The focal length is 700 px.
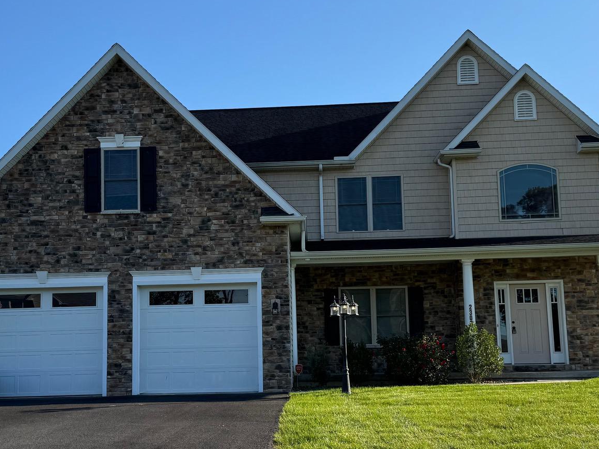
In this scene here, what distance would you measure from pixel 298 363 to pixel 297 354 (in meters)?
0.25

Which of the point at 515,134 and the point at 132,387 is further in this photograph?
the point at 515,134

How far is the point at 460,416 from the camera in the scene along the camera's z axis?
9.39 m

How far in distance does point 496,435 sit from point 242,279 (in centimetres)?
759

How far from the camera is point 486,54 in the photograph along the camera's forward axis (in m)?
19.5

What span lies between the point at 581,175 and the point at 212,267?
9.88m

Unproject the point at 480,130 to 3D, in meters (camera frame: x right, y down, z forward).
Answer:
(4.63, -2.41, 18.48)

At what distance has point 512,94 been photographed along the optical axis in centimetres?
1853

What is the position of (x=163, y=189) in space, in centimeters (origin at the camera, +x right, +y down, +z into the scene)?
(-291, -74, 1504)

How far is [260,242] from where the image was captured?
14802 millimetres

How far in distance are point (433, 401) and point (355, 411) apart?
1591mm

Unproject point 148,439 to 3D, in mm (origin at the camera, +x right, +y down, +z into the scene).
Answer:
(-1825, 2609, 8283)

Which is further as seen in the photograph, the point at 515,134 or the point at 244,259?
the point at 515,134

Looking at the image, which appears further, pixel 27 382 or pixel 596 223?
pixel 596 223

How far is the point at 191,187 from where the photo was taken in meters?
15.0

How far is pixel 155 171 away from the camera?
15101mm

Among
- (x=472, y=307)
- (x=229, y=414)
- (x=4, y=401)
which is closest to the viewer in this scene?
(x=229, y=414)

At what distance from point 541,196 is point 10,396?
1353cm

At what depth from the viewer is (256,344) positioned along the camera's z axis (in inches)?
571

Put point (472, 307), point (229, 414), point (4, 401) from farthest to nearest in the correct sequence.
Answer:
1. point (472, 307)
2. point (4, 401)
3. point (229, 414)

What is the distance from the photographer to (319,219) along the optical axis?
18.6 meters

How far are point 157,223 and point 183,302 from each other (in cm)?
176

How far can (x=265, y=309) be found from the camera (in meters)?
14.5
